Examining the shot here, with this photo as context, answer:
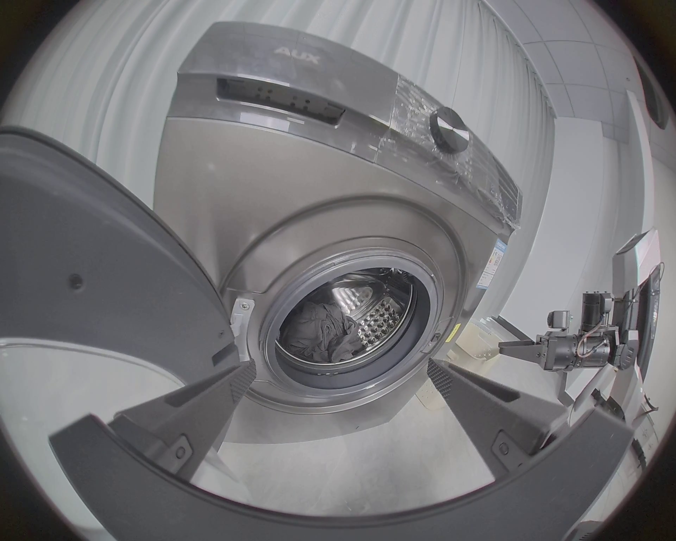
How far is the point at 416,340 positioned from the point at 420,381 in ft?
0.627

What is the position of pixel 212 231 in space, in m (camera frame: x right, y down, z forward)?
(-0.122, -0.037, 0.157)

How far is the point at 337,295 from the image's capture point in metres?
0.609

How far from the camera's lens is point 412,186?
0.193 meters

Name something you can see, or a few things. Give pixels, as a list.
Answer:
- open door (105,283)

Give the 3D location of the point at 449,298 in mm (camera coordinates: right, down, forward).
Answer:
(219, 57, 320)

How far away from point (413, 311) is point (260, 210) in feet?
1.103

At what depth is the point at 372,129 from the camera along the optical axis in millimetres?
151

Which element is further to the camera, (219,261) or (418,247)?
(418,247)

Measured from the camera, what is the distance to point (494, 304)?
163.8 centimetres

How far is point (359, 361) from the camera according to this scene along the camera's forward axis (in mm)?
418

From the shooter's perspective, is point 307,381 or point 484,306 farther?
point 484,306

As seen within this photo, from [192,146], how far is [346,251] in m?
0.195

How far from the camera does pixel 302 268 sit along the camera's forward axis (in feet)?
0.689

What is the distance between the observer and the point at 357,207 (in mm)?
194

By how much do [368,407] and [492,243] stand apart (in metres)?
0.491

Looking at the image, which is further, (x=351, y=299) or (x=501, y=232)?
(x=351, y=299)

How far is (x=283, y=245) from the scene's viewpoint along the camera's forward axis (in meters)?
0.190
